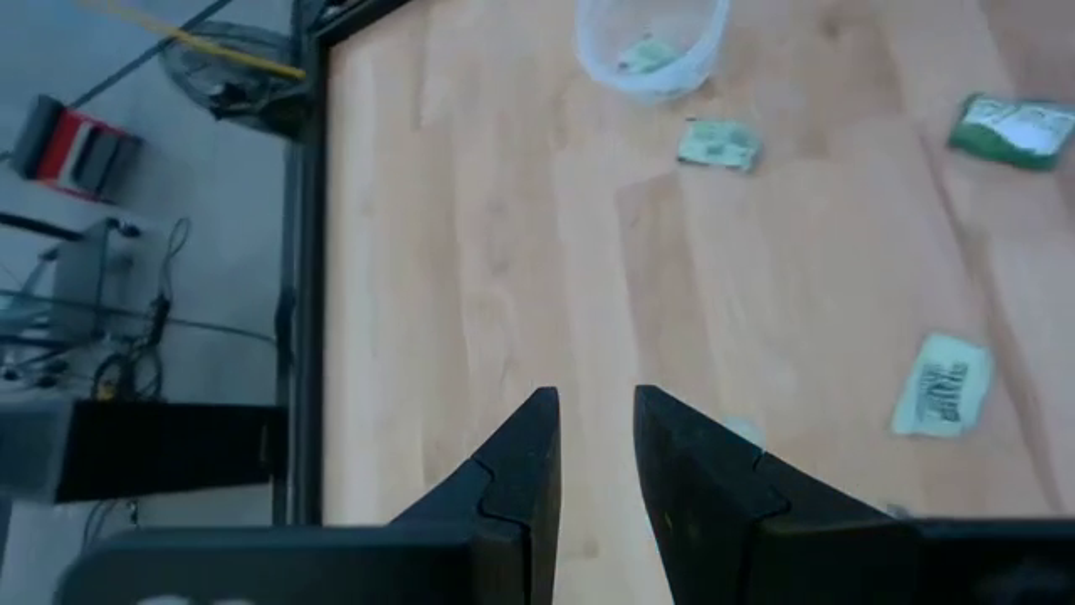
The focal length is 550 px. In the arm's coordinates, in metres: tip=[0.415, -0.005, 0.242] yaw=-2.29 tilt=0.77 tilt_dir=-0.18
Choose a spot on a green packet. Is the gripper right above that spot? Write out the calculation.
Green packet: at (1013, 133)
Spot straight below the gripper: (747, 447)
Offset right in the picture ≈ 0.154 m
Offset up in the picture ≈ 0.158 m
Picture right, in the arm's axes = (cos(yaw), sin(yaw)) = (cos(-2.29), sin(-2.29)) = (-0.659, -0.752)
Picture up, in the arm's axes = (-sin(yaw), cos(yaw)) = (0.752, -0.659)
Move = offset right × picture right + offset up × picture up = 0.154 × (-0.659, -0.752) + 0.158 × (0.752, -0.659) = (0.017, -0.220) m
Goal = tip + move = (0.415, -0.005) + (0.017, -0.220) = (0.432, -0.225) m
Length of the move = √(0.017² + (-0.220)²) = 0.221 m
Lined up (within 0.02 m)? 0.221 ≥ 0.02, so no
